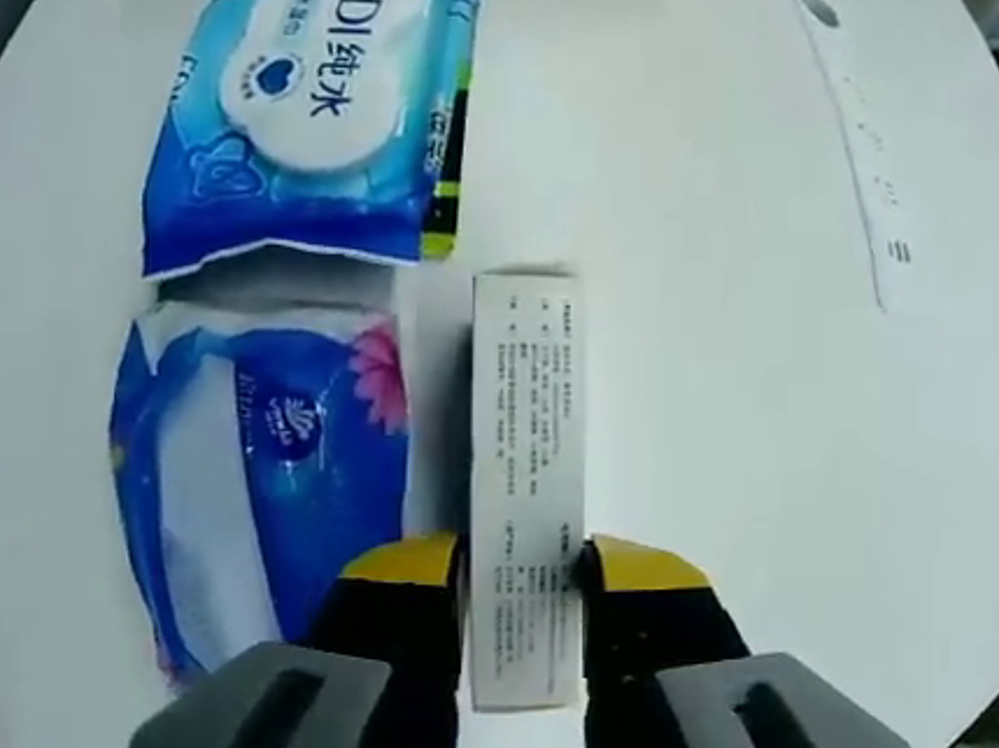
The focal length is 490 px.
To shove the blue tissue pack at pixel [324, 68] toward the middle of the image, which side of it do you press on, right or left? Left
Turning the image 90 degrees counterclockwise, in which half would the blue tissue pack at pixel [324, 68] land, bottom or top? Bottom
